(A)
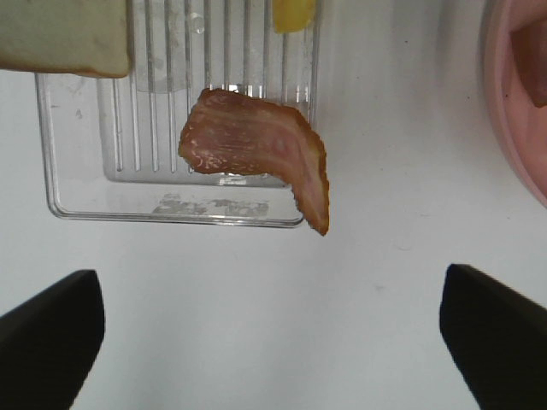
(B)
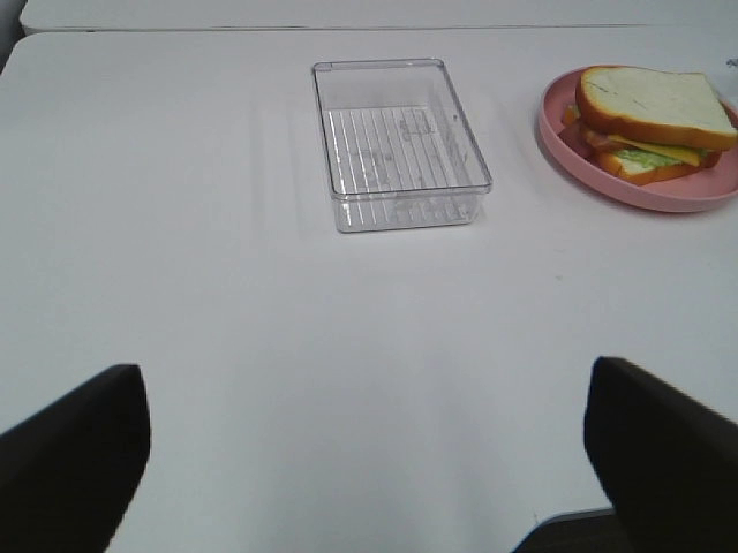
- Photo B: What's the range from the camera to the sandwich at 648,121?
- 20.3 inches, roughly.
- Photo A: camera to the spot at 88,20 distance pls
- The depth is 7.8 inches.
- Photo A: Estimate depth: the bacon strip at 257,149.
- The depth is 9.7 inches.
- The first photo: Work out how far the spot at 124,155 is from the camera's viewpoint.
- The spot at 124,155 sits about 10.2 inches away.
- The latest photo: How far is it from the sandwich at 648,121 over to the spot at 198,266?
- About 16.2 inches apart.
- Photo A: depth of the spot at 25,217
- It's roughly 10.7 inches from the lens.
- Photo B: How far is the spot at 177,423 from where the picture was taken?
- Close to 14.5 inches.
